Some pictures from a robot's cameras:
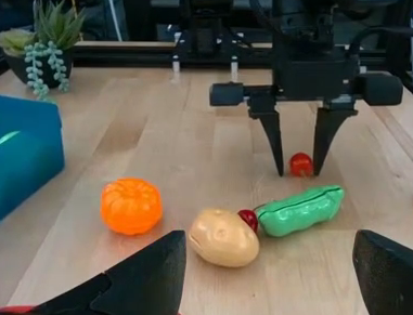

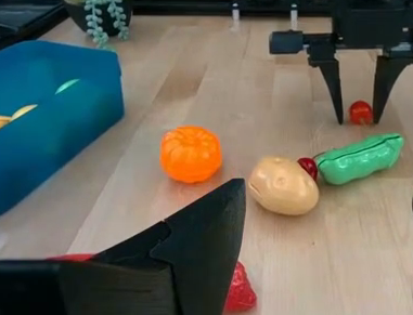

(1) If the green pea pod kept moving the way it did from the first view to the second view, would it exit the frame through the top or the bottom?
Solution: The top
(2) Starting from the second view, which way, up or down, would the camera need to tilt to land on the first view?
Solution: Up
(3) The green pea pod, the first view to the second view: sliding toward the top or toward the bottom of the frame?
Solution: Toward the top
